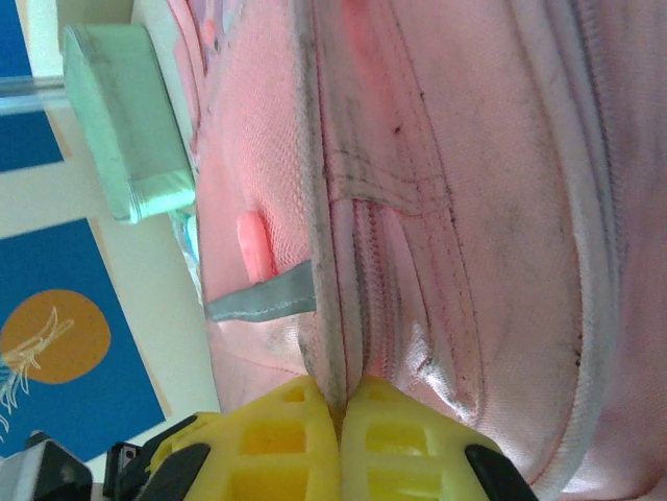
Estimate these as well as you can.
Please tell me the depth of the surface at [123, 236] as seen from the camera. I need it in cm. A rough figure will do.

78 centimeters

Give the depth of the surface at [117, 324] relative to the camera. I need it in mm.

762 millimeters

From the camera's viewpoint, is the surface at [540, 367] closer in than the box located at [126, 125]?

yes

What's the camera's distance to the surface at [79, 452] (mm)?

710 millimeters

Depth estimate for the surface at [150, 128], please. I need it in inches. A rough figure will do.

21 inches

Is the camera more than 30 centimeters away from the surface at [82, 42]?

yes

